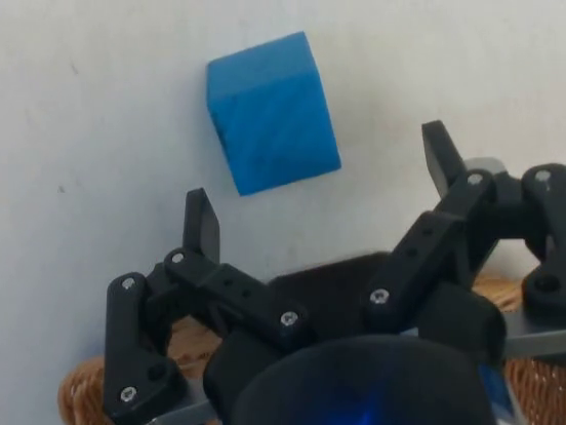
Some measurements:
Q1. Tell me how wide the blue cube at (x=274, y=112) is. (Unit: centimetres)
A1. 4.8

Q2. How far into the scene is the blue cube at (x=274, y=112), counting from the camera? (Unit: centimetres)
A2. 26.1

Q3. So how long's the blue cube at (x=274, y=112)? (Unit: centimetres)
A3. 6.7

